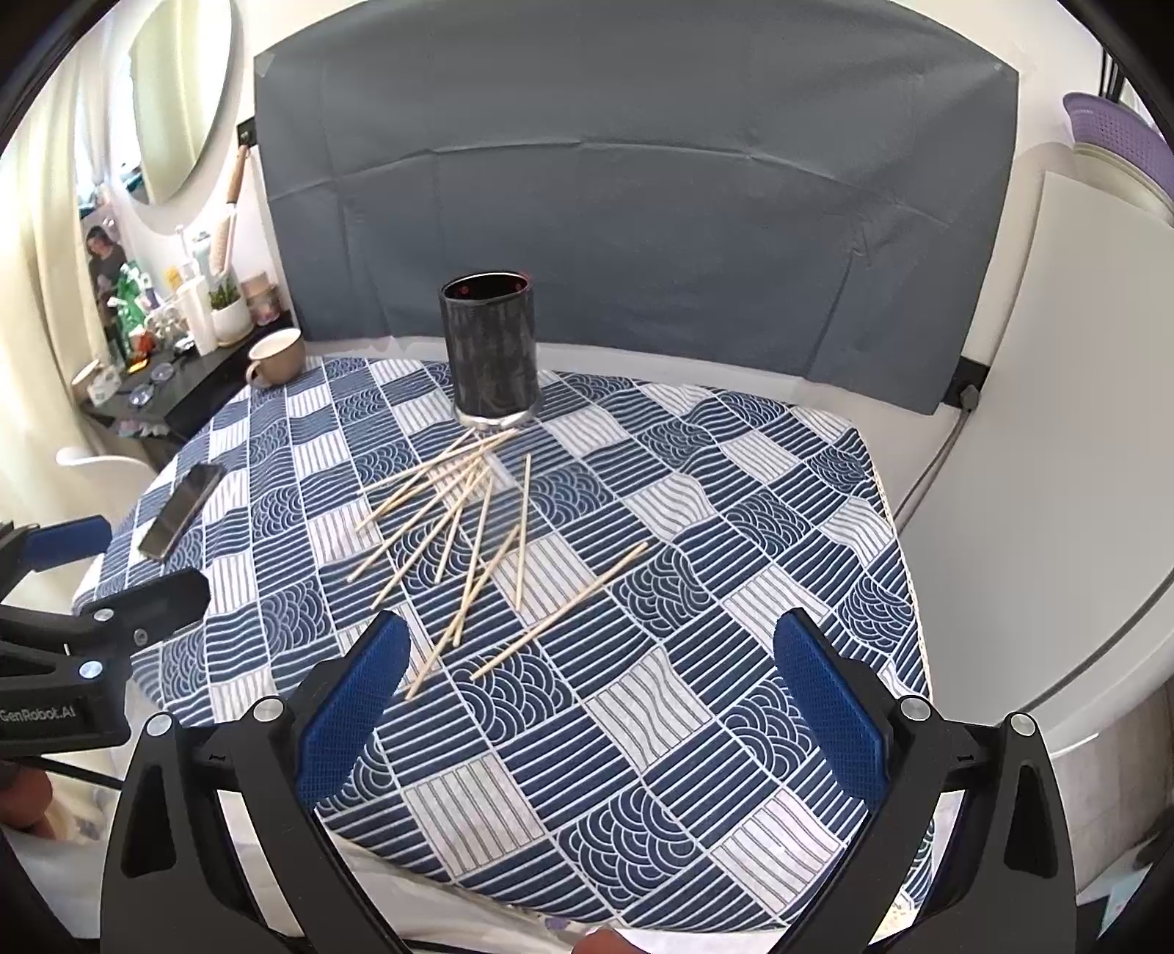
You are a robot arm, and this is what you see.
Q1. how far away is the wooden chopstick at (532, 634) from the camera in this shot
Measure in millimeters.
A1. 337

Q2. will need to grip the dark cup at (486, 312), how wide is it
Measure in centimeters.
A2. 10

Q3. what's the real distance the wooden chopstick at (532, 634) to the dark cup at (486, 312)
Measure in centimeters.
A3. 31

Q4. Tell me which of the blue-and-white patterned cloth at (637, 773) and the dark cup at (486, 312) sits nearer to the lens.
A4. blue-and-white patterned cloth

